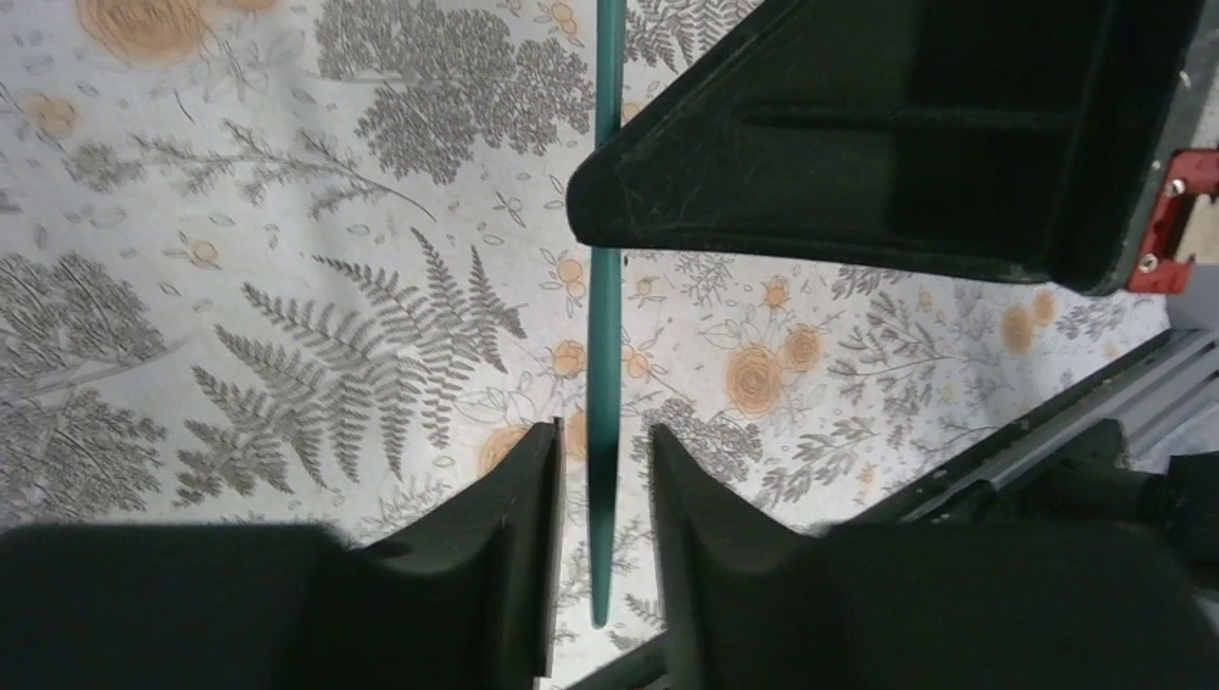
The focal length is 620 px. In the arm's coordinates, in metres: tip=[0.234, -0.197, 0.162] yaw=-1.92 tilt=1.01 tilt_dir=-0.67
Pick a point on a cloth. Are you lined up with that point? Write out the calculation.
Cloth: pixel (293, 265)
Spot straight below the gripper: (457, 410)
Offset right in the image ≈ -0.070 m
Offset up in the image ≈ 0.061 m
Image right, in the arm's axes = (cos(yaw), sin(yaw)) = (cos(-1.92), sin(-1.92)) = (-0.342, -0.940)
Image up, in the arm's axes = (-sin(yaw), cos(yaw)) = (0.940, -0.342)
Move = offset right × image right + offset up × image up = -0.070 × (-0.342, -0.940) + 0.061 × (0.940, -0.342) = (0.081, 0.045) m
Goal = tip + move = (0.234, -0.197) + (0.081, 0.045) = (0.315, -0.152) m
Length of the move = √(0.081² + 0.045²) = 0.093 m
Lined up (within 0.02 m)? 0.093 ≥ 0.02, so no
